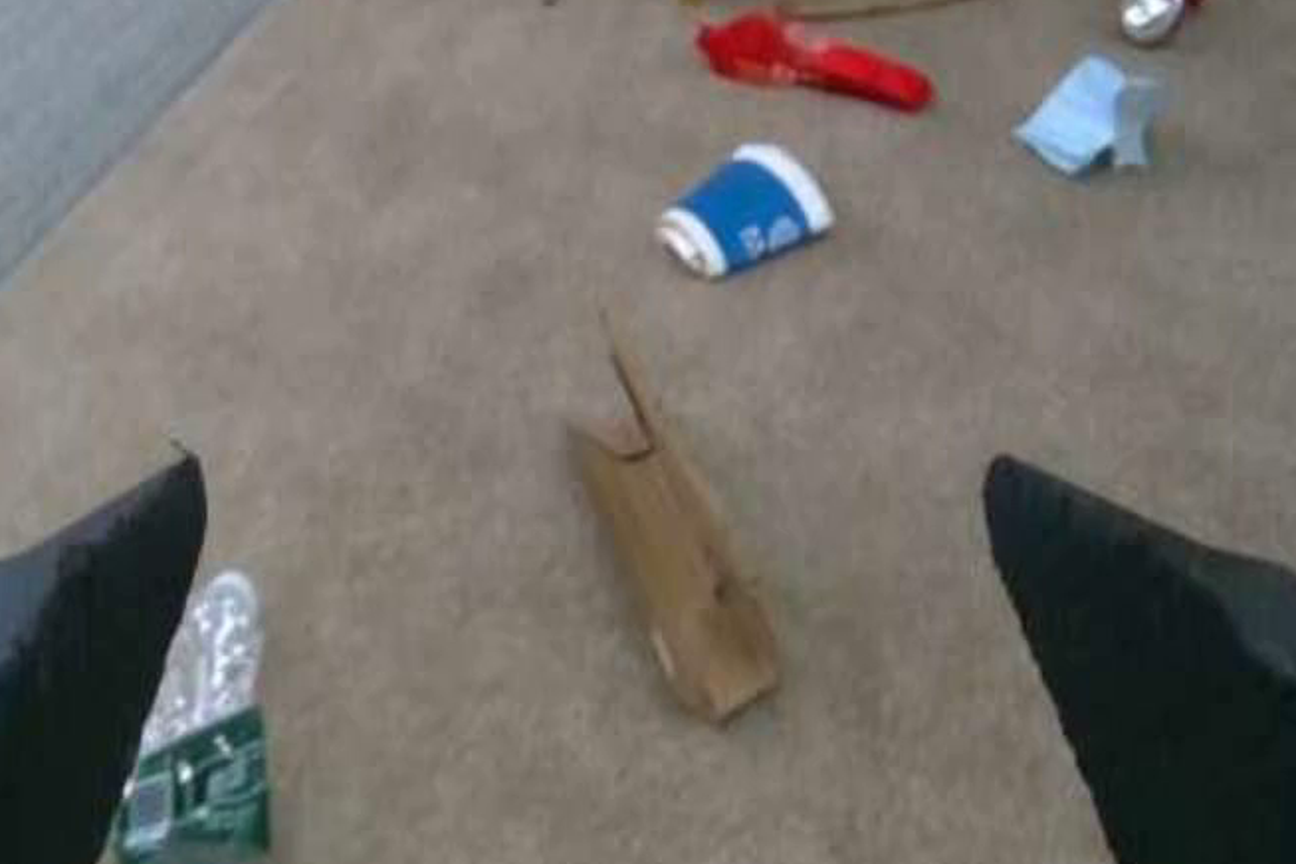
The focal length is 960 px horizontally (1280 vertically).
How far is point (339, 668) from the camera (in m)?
0.55
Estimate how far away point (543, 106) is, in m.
0.98
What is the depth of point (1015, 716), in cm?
48.2
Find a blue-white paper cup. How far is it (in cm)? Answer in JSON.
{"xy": [759, 203], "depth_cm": 76.8}
